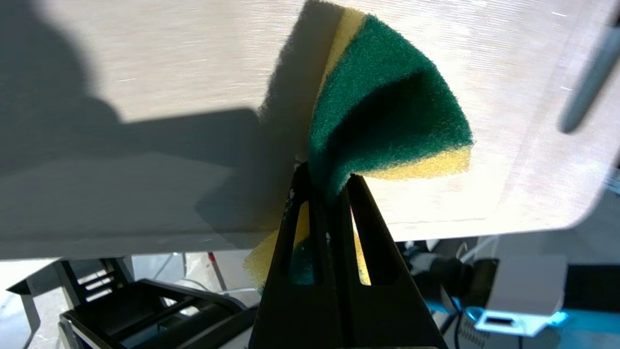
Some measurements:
Question: I'd like to know which is nearer the camera: the spot at pixel 549,287 or the spot at pixel 86,325.
A. the spot at pixel 86,325 B. the spot at pixel 549,287
Answer: B. the spot at pixel 549,287

Question: please estimate depth for the spot at pixel 436,302
A. 20.0 inches B. 41.2 inches
Answer: A. 20.0 inches

Question: The spot at pixel 496,271 and the spot at pixel 86,325: distance?
A. 7.5 inches B. 24.0 inches C. 42.9 inches D. 13.4 inches
Answer: B. 24.0 inches

Question: camera to the spot at pixel 496,271 distance pls
A. 9.0 inches B. 87.1 inches C. 19.1 inches D. 40.8 inches
Answer: C. 19.1 inches

Question: Let me know the depth of the spot at pixel 96,340.
A. 84.1 inches B. 9.0 inches C. 40.0 inches D. 19.0 inches
Answer: D. 19.0 inches

Question: Based on this photo, what's the distance between the spot at pixel 436,302 and the spot at pixel 96,340?
A. 18.7 inches B. 35.0 inches
Answer: A. 18.7 inches

